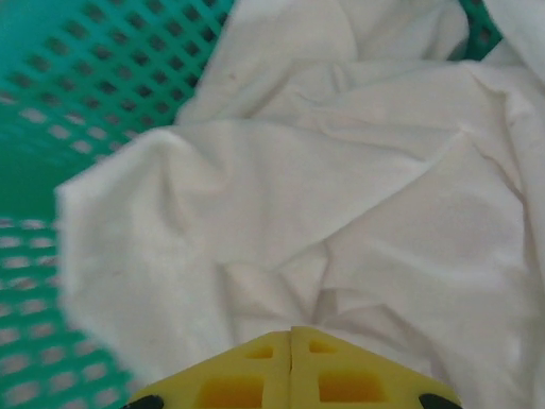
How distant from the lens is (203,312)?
0.157 m

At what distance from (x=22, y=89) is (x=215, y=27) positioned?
8.8cm

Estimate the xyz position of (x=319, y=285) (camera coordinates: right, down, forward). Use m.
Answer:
(0.018, 0.030, 0.156)

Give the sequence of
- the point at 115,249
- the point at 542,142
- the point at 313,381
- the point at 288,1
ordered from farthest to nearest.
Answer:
1. the point at 288,1
2. the point at 115,249
3. the point at 542,142
4. the point at 313,381

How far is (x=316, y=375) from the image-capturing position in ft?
0.233

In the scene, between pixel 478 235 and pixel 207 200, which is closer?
pixel 478 235

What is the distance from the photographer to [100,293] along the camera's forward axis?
15.9 cm

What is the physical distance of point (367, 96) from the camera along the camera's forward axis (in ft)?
0.506

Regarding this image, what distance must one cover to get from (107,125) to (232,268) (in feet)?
0.338

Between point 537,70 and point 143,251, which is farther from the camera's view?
point 143,251

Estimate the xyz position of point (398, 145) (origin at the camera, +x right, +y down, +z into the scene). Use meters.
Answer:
(0.043, -0.020, 0.138)

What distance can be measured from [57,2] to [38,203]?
87 millimetres

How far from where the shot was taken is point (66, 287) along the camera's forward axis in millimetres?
156

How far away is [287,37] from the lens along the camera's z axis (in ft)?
0.644

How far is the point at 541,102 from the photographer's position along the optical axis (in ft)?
0.415

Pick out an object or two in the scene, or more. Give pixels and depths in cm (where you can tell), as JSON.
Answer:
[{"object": "teal mesh basket", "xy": [72, 45]}, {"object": "wrinkled off-white t-shirt", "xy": [370, 172], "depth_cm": 13.8}]

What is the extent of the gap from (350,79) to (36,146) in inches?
5.65

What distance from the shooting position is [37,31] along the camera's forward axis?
16.2 cm
